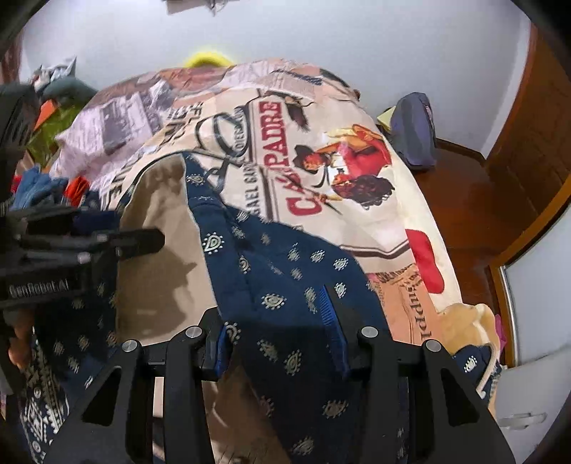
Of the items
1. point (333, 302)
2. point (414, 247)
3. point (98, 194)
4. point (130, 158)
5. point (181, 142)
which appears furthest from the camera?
point (130, 158)

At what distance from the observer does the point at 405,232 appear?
0.252 meters

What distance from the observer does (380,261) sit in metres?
0.211

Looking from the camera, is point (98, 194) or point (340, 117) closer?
point (98, 194)

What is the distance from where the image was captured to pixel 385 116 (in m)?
1.025

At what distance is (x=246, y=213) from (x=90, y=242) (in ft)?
0.420

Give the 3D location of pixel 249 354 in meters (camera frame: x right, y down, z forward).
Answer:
(-0.012, 0.049, 0.081)

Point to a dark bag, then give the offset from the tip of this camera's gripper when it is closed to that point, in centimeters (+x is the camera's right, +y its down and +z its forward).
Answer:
[414, 132], offset (73.6, -59.9, 80.5)

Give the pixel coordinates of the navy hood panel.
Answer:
(286,268)

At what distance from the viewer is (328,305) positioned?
9.6 cm

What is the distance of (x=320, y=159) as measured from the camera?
0.323m

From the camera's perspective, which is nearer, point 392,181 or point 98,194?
point 98,194

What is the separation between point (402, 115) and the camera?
948 mm

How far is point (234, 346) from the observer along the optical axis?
0.081m

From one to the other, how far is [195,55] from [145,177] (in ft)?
4.074

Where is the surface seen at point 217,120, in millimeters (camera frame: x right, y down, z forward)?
(-96, -181, 303)

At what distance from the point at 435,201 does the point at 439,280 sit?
3.132 ft

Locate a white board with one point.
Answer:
[528,375]

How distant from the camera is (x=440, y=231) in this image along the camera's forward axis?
0.825 meters

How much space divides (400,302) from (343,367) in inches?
5.59
